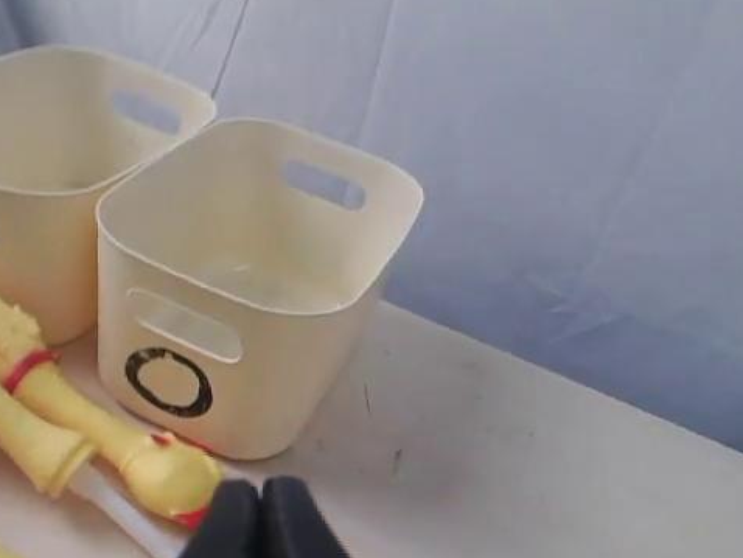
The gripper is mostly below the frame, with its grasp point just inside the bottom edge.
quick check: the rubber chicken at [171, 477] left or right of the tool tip left
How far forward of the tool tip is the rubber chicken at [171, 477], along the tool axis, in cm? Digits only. 30.2
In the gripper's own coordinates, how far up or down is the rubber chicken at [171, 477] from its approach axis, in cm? 17.4 down
